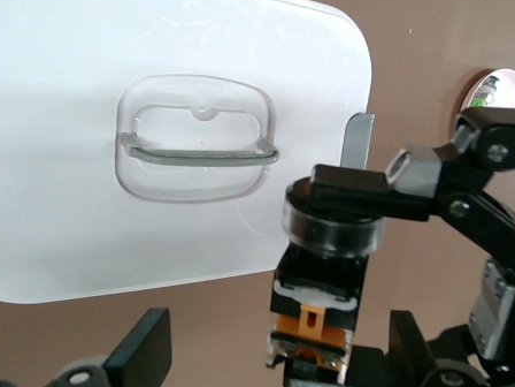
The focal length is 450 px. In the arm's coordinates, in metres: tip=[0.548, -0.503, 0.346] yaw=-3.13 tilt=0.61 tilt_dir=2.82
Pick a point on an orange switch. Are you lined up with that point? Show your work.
Orange switch: pixel (320, 288)
Spot straight below the gripper: (279, 340)
Gap right in the image ≈ 0.005 m
Gap up in the image ≈ 0.029 m
Image right, in the arm's axes = (cos(yaw), sin(yaw)) = (cos(-3.13), sin(-3.13)) = (-1.000, -0.012)
Image up, in the arm's axes = (-sin(yaw), cos(yaw)) = (0.012, -1.000)
Move = gap right × image right + gap up × image up = 0.005 × (-1.000, -0.012) + 0.029 × (0.012, -1.000) = (-0.005, -0.029) m
Goal = tip + move = (0.548, -0.503) + (-0.005, -0.029) = (0.543, -0.532) m
Distance to move = √((-0.005)² + (-0.029)²) = 0.029 m
Lined up (within 0.02 m)? 0.029 ≥ 0.02, so no
